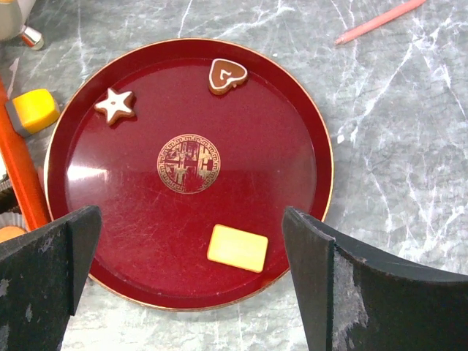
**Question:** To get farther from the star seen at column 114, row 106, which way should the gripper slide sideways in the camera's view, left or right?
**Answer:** Right.

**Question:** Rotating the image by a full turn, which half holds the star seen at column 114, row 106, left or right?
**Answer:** Left.

